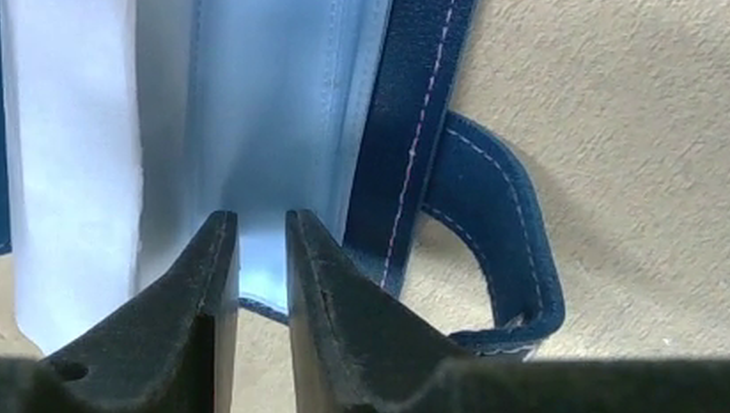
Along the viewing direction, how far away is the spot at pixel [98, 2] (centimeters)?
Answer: approx. 10.9 cm
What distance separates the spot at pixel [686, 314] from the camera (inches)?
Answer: approx. 5.6 in
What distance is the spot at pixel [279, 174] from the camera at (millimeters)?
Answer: approx. 142 mm
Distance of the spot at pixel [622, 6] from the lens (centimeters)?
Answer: approx. 11.7 cm
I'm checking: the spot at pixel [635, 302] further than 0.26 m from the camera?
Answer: no
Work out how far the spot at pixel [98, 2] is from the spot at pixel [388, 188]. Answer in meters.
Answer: approx. 0.060 m
